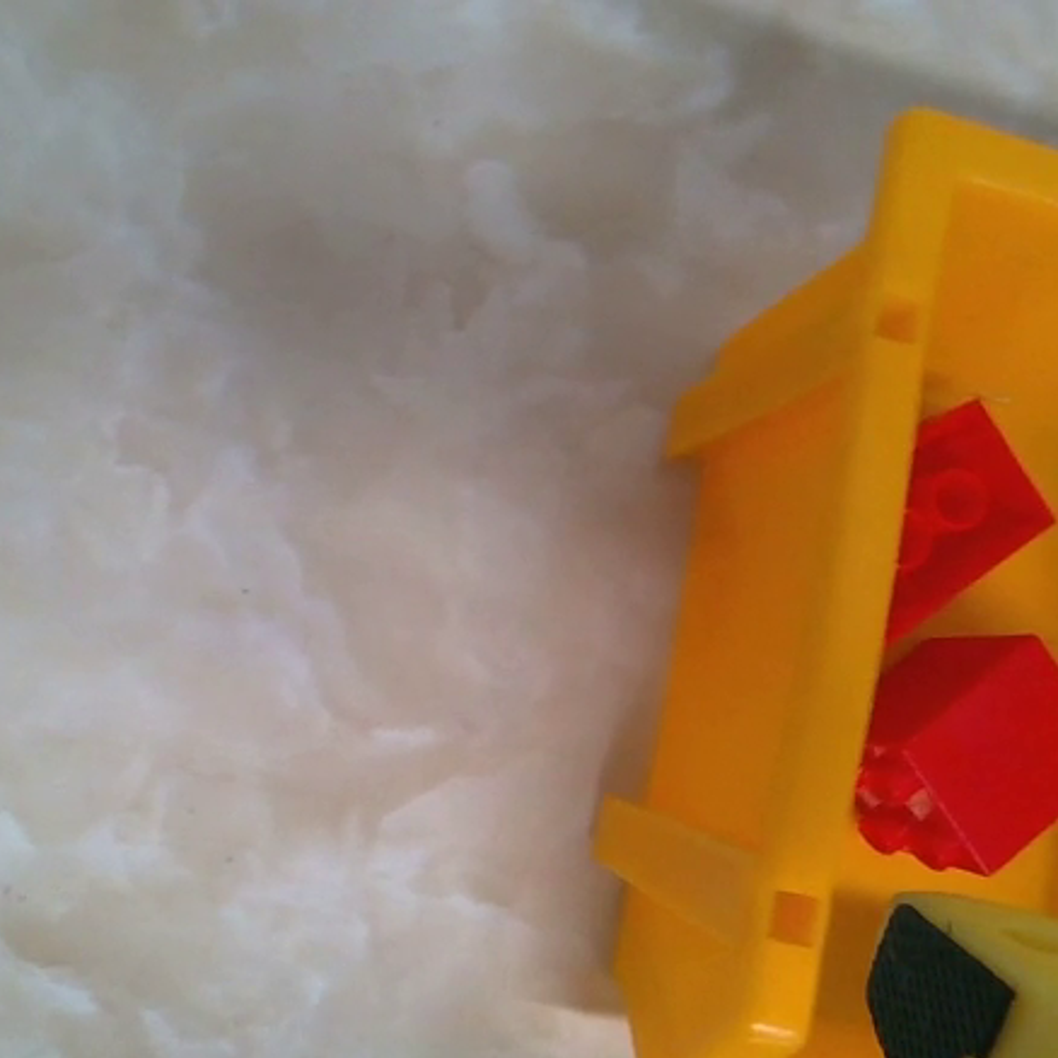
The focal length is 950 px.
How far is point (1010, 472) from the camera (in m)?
0.200
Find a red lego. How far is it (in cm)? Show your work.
Position in the image: (986, 747)
Edges: (891, 668), (1035, 837)
Apparent span = sqrt((1035 - 891)^2 + (837 - 668)^2) = 222 px
Real span ≈ 4.3 cm
Distance = focal length * real span / apparent span = 950 * 4.3 / 222 = 18.4 cm
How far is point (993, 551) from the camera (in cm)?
19.9
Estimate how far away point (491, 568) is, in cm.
21.1
